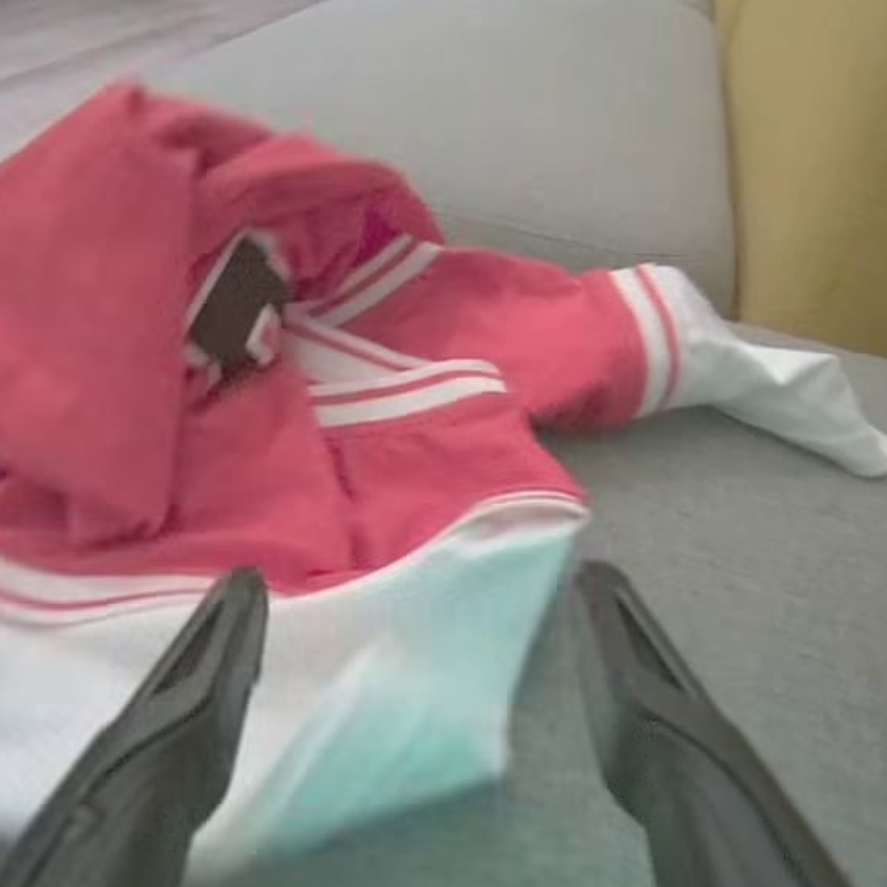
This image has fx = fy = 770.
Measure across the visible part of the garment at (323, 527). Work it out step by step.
Real size ≈ 19.0 cm
Edge pixels: (92, 101), (464, 785)
Size in pixels = sqrt((464 - 92)^2 + (785 - 101)^2) = 779 px
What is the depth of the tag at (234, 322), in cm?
21.8
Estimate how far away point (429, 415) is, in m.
0.225
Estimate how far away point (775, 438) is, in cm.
28.1
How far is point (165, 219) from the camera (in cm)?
19.4
